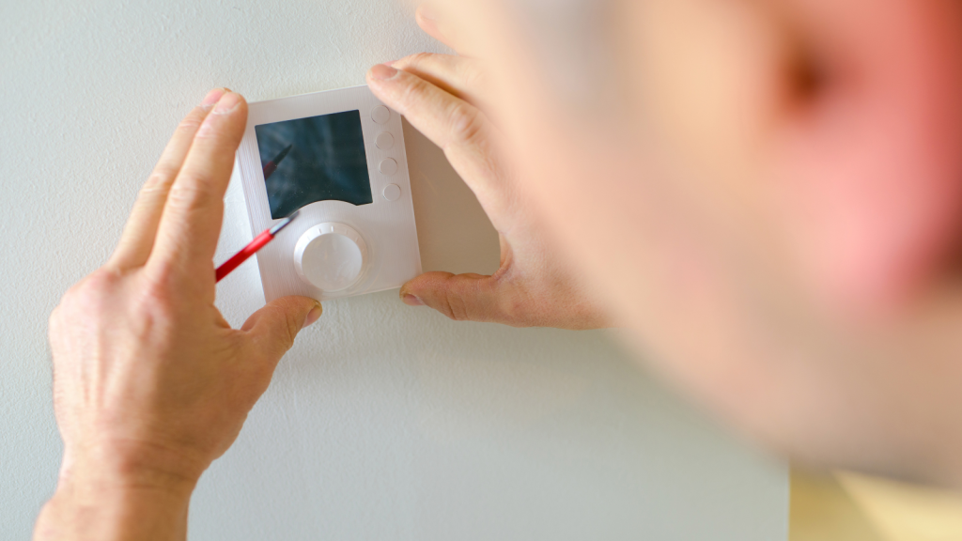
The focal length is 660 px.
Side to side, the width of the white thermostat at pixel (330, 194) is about 7.7 cm.
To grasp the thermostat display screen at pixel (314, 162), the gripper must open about 4.8 cm.
